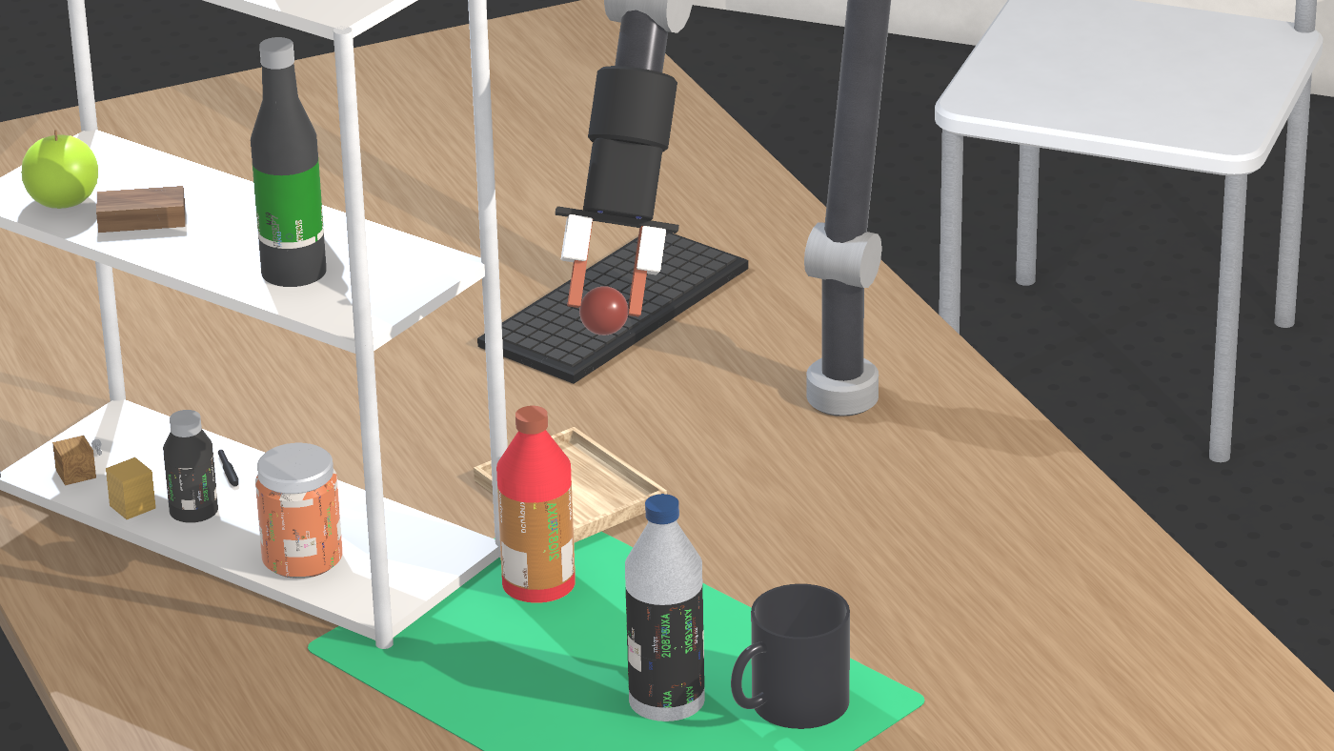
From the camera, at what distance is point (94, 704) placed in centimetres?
362.5

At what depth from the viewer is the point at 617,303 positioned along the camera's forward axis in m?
3.45

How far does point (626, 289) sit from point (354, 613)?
2.144 feet

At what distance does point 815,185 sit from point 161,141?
1.62 metres

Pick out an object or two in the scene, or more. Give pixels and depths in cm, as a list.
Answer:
- mug (797, 657): 352.9 cm
- block (140, 209): 371.6 cm

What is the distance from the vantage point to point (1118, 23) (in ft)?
17.73

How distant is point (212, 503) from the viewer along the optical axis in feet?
12.68

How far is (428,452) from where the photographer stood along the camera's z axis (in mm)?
3992

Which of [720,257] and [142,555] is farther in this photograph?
[720,257]

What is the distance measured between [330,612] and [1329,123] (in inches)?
111.43

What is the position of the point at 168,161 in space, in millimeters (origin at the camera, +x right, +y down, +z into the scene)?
(-484, -207, 3846)

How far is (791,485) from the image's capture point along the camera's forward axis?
12.873 ft

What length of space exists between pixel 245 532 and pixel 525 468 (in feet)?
1.07

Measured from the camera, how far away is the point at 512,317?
419.4 cm

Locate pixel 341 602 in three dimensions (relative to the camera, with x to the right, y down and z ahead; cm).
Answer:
(-30.6, 21.4, 373.6)

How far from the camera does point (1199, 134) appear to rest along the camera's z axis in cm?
511.6

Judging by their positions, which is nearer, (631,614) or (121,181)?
(631,614)

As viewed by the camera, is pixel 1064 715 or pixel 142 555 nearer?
pixel 1064 715
